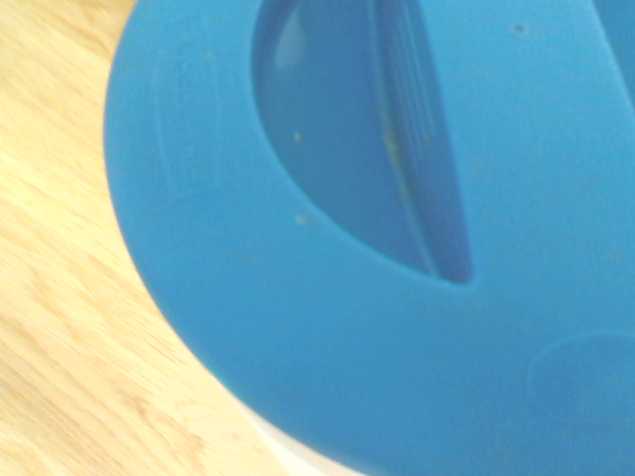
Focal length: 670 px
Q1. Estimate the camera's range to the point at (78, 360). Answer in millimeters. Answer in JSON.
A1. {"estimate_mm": 400}

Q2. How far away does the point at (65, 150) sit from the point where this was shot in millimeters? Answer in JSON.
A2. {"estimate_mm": 409}

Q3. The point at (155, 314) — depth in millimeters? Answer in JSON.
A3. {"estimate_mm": 408}

